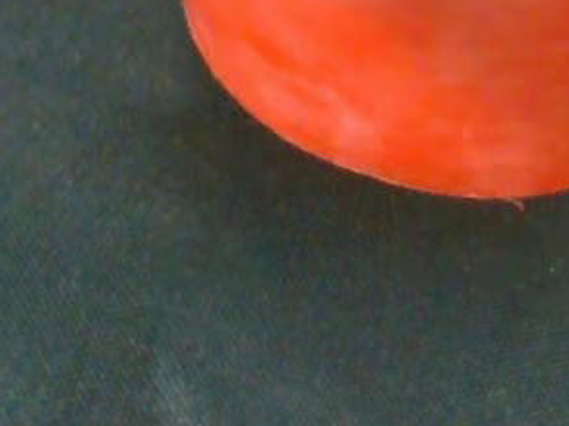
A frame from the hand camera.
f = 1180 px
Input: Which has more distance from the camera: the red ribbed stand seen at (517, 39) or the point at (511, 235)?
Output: point at (511, 235)
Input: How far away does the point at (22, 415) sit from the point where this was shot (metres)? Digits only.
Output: 0.150
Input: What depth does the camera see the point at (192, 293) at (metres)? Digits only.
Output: 0.156
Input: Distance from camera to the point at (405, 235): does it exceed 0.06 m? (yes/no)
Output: yes
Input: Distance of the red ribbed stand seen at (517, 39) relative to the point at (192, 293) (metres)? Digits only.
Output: 0.055
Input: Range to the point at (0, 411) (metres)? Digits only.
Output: 0.151
